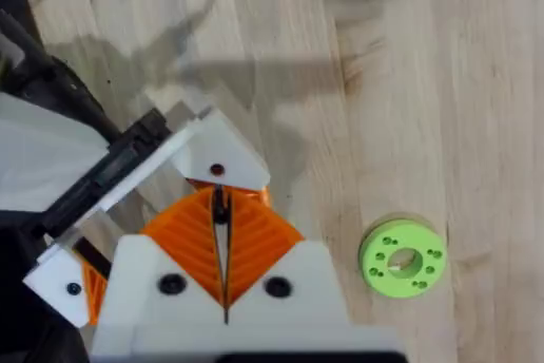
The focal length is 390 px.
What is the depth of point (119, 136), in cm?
23.8
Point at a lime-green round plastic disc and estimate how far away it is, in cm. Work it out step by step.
Position in the image: (402, 237)
Opposite edges: (360, 258), (446, 258)
Apparent size = 446 - 360 = 86 px
Real size ~ 9.2 cm
Depth = focal length * real size / apparent size = 390 * 9.2 / 86 = 41.7 cm
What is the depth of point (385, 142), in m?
0.405
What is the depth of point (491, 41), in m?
0.376
